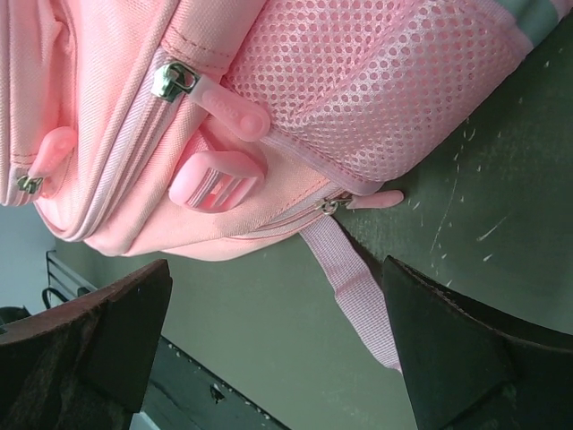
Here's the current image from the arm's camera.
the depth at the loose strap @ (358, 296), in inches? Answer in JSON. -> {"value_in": 7.7}
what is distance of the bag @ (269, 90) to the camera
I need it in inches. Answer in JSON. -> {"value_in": 4.9}
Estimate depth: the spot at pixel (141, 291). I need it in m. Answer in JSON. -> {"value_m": 0.116}
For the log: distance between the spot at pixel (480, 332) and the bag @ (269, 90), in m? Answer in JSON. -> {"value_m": 0.098}
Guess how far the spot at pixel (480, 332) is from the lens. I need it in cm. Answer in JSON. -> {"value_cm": 7.7}
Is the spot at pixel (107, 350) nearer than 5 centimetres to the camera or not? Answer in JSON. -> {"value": false}
